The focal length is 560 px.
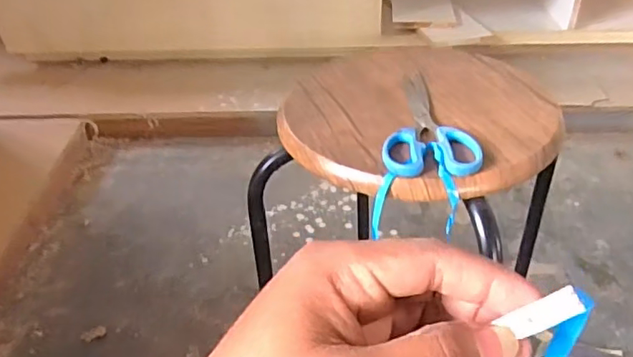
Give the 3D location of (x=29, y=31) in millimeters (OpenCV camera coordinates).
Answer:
(-792, -404, 1551)

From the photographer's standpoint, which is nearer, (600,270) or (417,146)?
(417,146)

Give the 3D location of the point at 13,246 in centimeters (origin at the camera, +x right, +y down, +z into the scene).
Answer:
(-56.6, 12.6, 105.0)

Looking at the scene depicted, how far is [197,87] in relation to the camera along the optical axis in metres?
1.601

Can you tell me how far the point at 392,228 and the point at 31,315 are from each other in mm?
671

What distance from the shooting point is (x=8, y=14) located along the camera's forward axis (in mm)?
1512

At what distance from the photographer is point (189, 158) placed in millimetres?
1332

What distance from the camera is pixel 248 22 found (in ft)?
4.896

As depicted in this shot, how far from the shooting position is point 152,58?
1.630 m

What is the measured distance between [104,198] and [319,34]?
676 mm

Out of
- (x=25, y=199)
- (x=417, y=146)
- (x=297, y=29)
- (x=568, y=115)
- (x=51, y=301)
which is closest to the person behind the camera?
(x=417, y=146)

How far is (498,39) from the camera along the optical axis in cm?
146.9

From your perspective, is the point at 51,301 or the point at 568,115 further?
the point at 568,115

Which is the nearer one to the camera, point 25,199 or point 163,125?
point 25,199

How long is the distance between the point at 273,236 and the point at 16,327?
468mm

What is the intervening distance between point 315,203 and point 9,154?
72.6 cm

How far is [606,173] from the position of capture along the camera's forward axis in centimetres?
121.2

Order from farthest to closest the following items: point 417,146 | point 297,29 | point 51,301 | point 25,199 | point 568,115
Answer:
point 297,29 → point 568,115 → point 25,199 → point 51,301 → point 417,146

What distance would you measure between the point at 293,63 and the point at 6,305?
91.1 centimetres

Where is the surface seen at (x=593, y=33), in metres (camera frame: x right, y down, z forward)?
(0.706, -0.369, 1.432)

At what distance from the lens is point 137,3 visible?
4.939 ft

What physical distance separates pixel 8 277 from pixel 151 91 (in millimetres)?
736

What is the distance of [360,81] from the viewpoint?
0.652 metres
